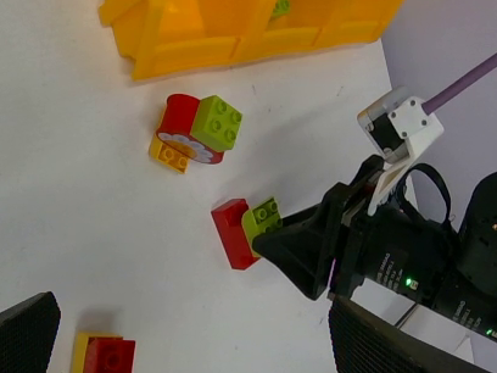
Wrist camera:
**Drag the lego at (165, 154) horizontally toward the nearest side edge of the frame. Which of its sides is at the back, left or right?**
Right

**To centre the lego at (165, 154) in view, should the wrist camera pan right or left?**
Left

